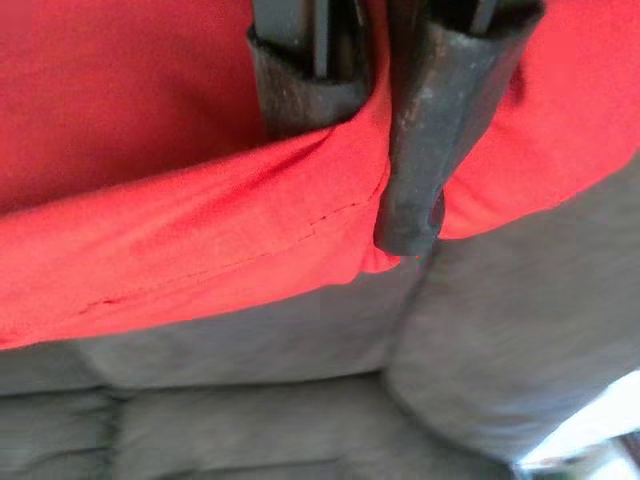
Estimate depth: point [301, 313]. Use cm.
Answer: 49.2 centimeters.
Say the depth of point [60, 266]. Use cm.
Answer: 6.6 centimeters.
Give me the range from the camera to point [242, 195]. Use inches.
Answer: 2.4 inches.
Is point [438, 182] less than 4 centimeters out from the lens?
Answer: No.
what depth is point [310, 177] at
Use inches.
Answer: 2.4 inches.
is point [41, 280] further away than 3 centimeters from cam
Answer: Yes.
